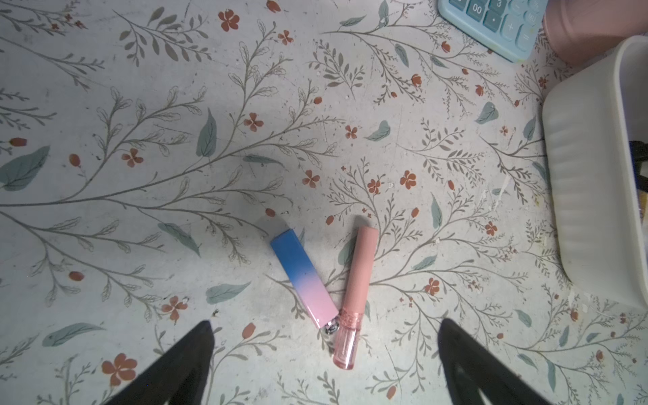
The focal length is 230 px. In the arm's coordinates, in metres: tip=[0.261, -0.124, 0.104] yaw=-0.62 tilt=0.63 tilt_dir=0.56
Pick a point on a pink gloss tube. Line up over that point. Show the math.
Pink gloss tube: pixel (352, 313)
Spot straight below the gripper: (298, 288)
Offset right in the picture ≈ 0.043 m
Offset up in the picture ≈ -0.022 m
Picture right, in the arm's axes = (cos(yaw), sin(yaw)) = (cos(-0.62), sin(-0.62)) = (0.814, -0.581)
Picture up, in the arm's axes = (-sin(yaw), cos(yaw)) = (0.581, 0.814)
Move = offset right × picture right + offset up × picture up = 0.043 × (0.814, -0.581) + (-0.022) × (0.581, 0.814) = (0.022, -0.043) m
Goal = tip + move = (0.261, -0.124) + (0.022, -0.043) = (0.283, -0.167) m
Length of the move = √(0.022² + (-0.043)²) = 0.048 m
Lined up to begin with (within 0.02 m)? 0.048 ≥ 0.02, so no
